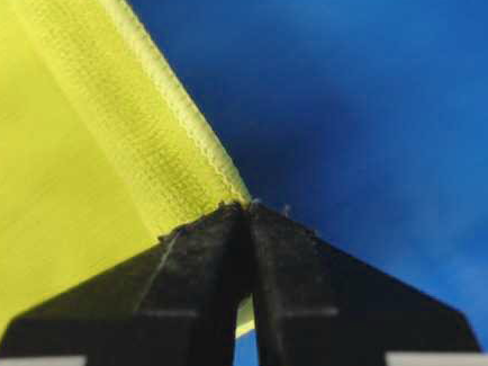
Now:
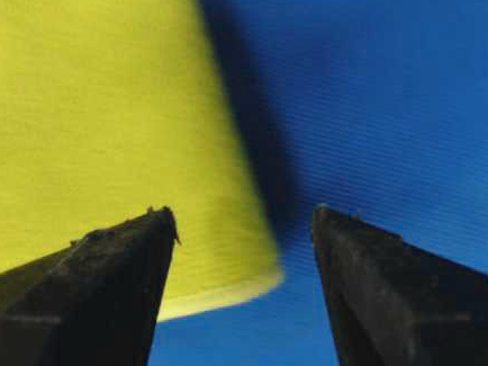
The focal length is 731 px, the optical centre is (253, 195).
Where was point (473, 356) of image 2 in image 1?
on the gripper
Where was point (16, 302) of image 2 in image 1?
on the gripper
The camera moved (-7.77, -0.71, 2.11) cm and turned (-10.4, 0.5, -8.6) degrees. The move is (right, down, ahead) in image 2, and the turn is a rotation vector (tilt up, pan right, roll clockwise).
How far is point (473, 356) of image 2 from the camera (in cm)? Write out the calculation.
Same point in image 1: it moves with the camera, so can't triangulate
Estimated depth ≈ 7.8 cm
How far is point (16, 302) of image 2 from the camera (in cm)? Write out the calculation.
Same point in image 1: it moves with the camera, so can't triangulate
Estimated depth ≈ 9.3 cm
